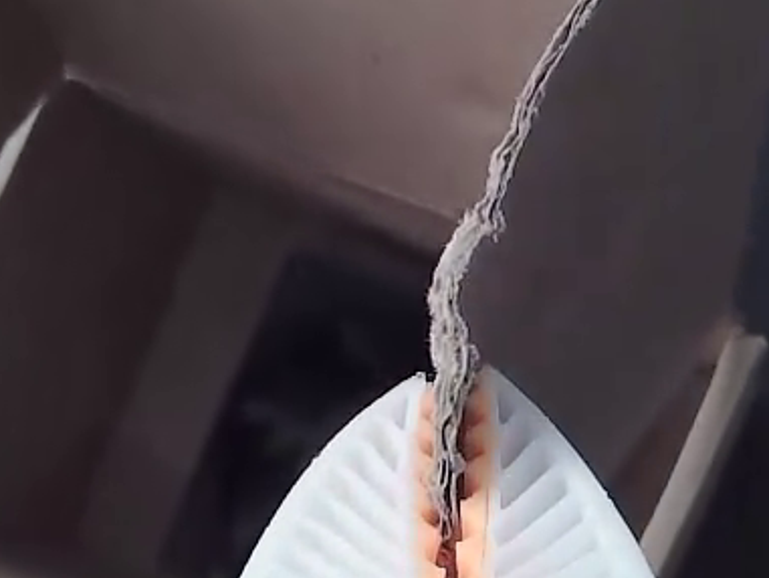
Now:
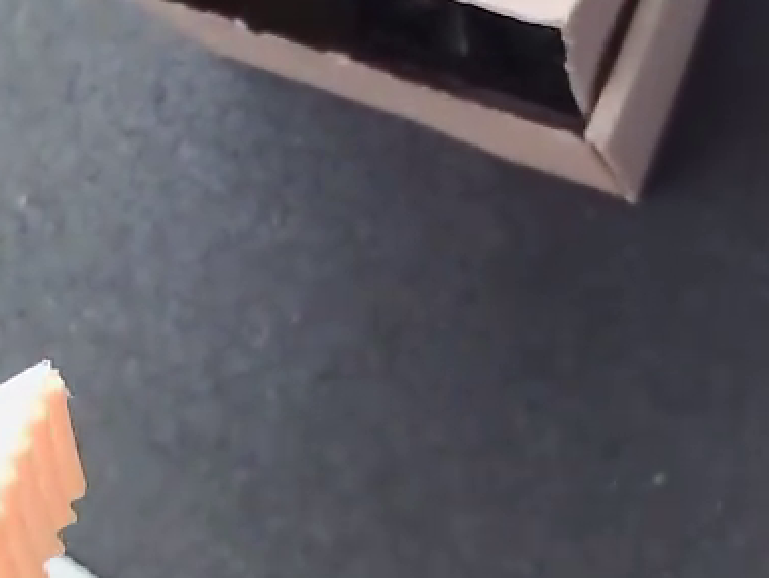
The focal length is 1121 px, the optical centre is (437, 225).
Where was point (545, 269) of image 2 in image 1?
out of view
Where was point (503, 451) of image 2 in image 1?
out of view
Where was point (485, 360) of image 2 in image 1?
out of view
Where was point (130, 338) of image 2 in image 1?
out of view
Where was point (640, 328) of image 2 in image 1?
out of view
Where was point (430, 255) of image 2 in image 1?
out of view
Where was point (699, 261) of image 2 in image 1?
out of view
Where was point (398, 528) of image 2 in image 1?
out of view
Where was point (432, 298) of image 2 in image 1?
out of view
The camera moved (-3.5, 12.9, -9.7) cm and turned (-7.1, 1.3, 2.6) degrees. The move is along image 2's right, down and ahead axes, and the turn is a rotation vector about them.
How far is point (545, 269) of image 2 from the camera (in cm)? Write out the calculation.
Match in image 1: out of view, so can't triangulate
Estimated depth ≈ 37.7 cm
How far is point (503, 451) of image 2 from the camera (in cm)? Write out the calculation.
Match in image 1: out of view, so can't triangulate
Estimated depth ≈ 37.2 cm
